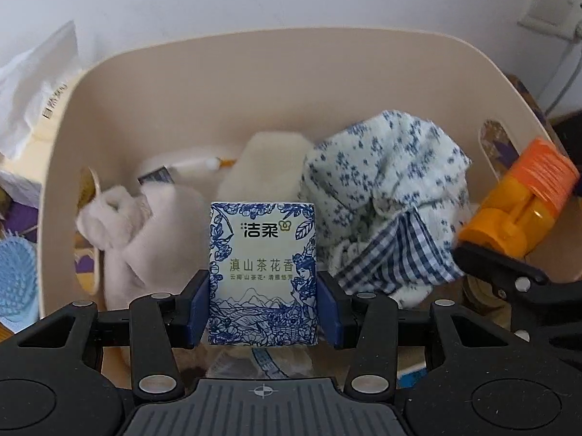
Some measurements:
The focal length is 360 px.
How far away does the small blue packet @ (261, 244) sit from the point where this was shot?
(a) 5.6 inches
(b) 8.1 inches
a
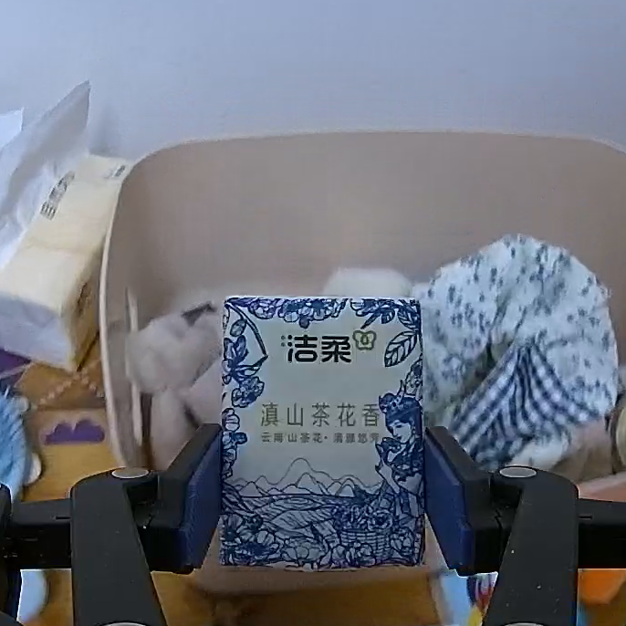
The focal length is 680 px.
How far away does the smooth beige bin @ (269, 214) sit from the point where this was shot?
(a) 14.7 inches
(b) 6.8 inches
a
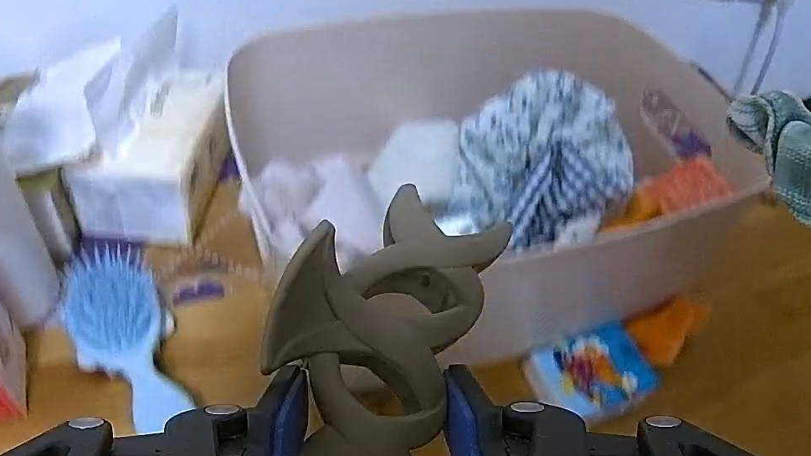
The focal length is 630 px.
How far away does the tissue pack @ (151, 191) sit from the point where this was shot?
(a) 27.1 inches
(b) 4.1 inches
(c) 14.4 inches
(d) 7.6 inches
c
